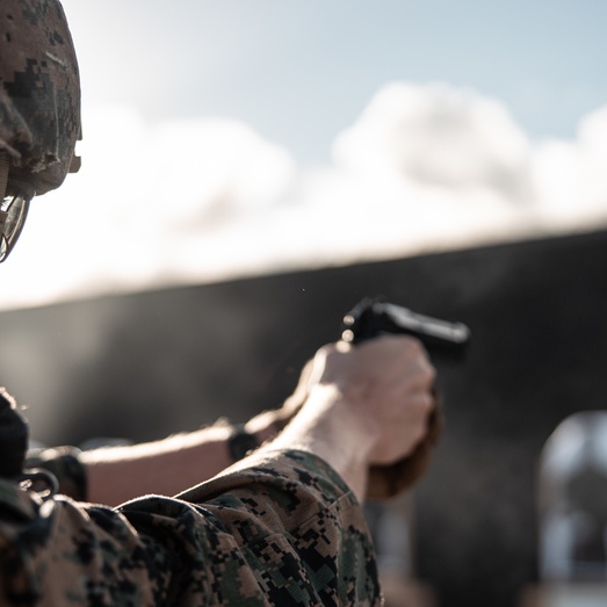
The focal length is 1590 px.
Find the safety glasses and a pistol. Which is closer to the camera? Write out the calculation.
Safety glasses: at (12, 225), depth ≈ 116.6 cm
Pistol: at (405, 324), depth ≈ 147.5 cm
Comparison: 116.6 < 147.5
Closer to the camera: safety glasses
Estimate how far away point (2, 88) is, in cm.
106.6
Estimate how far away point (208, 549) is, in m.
0.992
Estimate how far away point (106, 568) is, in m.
0.953
